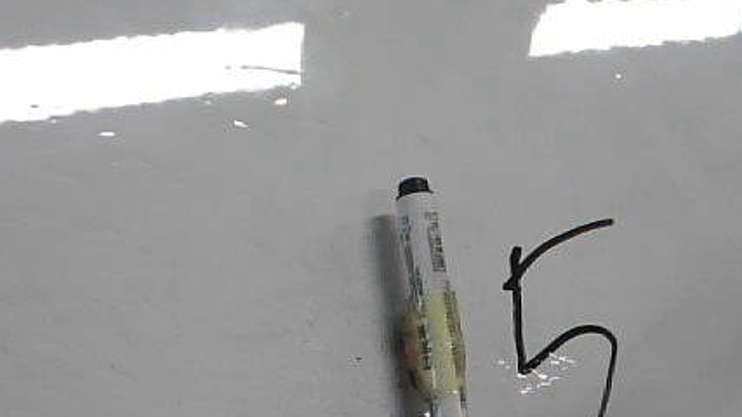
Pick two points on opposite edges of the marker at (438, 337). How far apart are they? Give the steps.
Real span ≈ 2.2 cm
Edges: (404, 343), (461, 334)
Span in pixels = √((461 − 404)² + (343 − 334)²) = 58 px
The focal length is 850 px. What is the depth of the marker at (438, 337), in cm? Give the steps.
Distance from the camera = focal length × real span / span in pixels = 850 × 2.2 / 58 = 32.2 cm
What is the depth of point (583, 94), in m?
0.408
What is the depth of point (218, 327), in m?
0.308
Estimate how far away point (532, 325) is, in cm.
37.4
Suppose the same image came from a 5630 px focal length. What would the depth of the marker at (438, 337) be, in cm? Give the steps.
Distance from the camera = focal length × real span / span in pixels = 5630 × 2.2 / 58 = 213.6 cm
